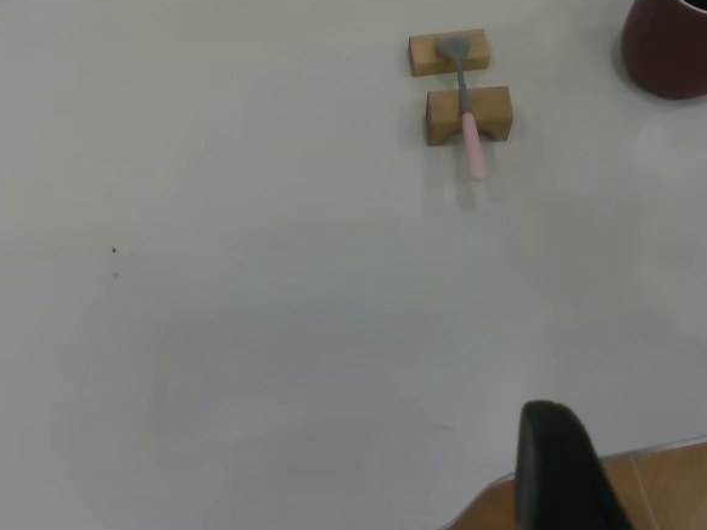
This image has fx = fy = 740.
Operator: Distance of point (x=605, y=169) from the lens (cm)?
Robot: around 56.7 cm
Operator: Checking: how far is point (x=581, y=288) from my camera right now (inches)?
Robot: around 20.5 in
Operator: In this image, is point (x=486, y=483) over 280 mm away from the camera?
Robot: yep
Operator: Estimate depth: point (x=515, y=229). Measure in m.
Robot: around 0.545 m
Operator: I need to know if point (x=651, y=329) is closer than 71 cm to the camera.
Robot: yep
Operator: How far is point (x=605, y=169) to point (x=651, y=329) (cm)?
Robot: around 13.3 cm
